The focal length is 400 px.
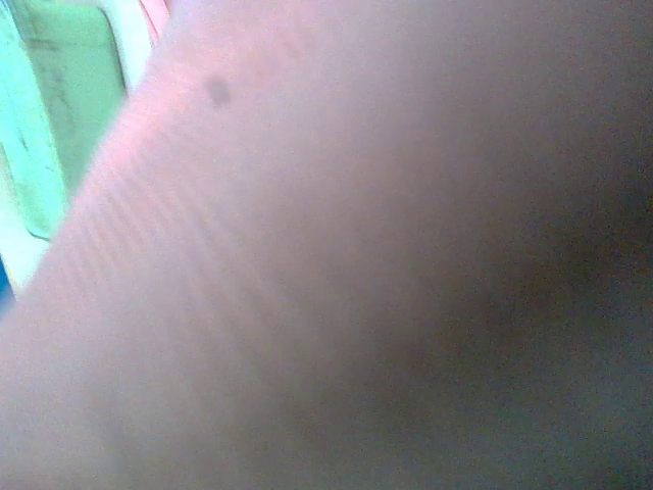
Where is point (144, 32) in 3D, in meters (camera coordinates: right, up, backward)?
(-0.171, 0.202, -0.377)

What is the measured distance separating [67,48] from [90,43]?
0.022 meters

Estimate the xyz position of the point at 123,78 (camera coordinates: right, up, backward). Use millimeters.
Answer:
(-218, 181, -431)

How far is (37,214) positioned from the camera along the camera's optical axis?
1.631 ft

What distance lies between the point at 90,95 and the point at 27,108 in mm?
68

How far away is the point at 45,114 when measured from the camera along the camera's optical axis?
0.388 metres

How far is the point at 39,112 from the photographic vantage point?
391 millimetres

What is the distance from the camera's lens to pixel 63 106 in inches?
15.67

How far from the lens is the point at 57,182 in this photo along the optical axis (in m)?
0.406

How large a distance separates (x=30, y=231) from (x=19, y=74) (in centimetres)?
23.8

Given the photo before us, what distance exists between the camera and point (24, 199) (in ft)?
1.705

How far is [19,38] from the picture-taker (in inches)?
14.67

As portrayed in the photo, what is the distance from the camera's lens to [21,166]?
49.0 centimetres
